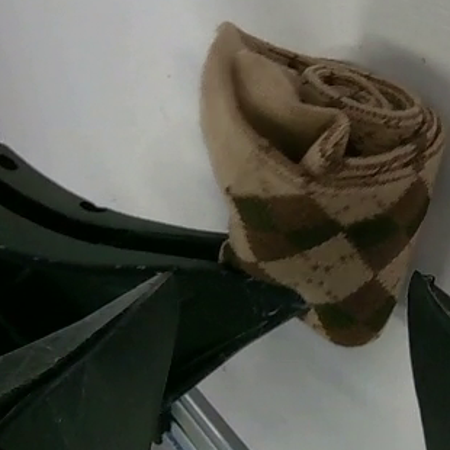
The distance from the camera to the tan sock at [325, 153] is 13.7 cm.
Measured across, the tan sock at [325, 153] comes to 6.2 cm.
